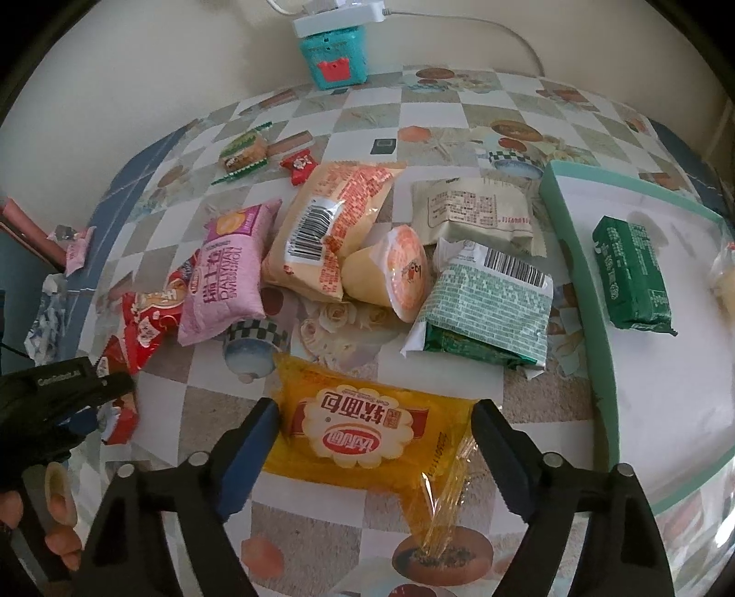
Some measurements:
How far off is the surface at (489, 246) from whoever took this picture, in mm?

~149 mm

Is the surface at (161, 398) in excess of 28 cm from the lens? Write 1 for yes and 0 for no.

0

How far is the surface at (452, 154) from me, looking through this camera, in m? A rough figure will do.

~0.20 m

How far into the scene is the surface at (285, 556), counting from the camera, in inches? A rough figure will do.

~5 in

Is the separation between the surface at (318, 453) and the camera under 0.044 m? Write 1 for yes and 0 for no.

0

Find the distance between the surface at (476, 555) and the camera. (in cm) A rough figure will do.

~10 cm

